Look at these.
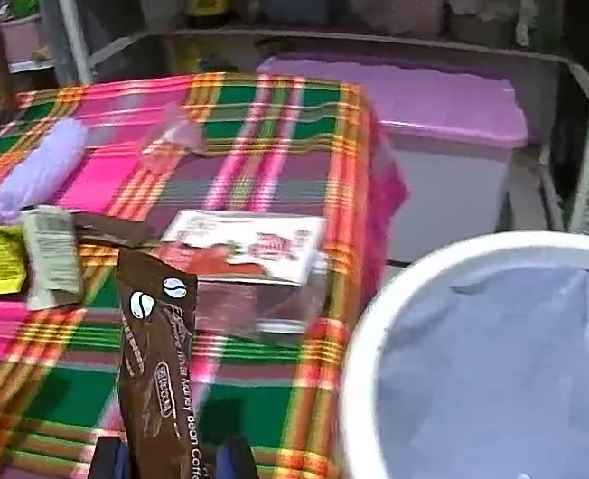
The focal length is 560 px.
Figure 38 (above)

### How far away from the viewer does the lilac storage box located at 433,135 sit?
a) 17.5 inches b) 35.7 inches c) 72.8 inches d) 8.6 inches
b)

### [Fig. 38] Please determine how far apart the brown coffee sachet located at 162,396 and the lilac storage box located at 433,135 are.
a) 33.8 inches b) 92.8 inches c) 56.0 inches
a)

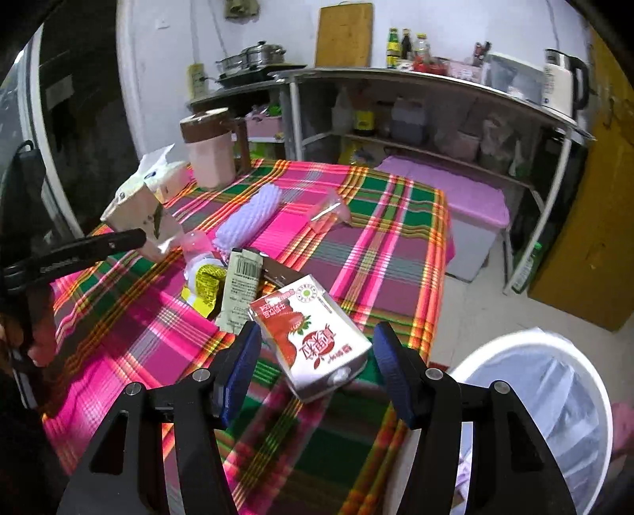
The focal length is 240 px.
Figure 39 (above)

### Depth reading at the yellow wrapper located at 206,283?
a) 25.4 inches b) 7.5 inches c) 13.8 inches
b)

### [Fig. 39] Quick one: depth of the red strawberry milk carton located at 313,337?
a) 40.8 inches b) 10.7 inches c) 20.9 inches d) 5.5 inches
d)

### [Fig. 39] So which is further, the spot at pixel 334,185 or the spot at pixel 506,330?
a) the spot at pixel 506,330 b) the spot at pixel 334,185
a)

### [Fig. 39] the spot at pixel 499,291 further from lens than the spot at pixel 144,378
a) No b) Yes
b)

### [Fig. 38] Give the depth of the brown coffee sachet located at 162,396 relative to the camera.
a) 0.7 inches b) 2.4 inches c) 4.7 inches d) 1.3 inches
c)

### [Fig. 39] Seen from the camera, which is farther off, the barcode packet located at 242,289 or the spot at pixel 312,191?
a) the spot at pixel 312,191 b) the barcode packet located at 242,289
a)

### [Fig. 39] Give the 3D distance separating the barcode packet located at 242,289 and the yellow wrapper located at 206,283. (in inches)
1.3 inches

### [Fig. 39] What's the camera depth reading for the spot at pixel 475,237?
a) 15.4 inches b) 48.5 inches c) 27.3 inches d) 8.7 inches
c)

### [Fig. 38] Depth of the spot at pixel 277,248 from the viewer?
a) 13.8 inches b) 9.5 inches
b)

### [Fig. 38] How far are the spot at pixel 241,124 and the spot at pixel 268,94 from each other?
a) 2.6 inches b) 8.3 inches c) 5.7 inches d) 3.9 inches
a)

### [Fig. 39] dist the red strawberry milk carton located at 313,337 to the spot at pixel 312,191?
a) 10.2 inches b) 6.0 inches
a)

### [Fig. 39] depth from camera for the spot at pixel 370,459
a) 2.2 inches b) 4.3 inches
b)

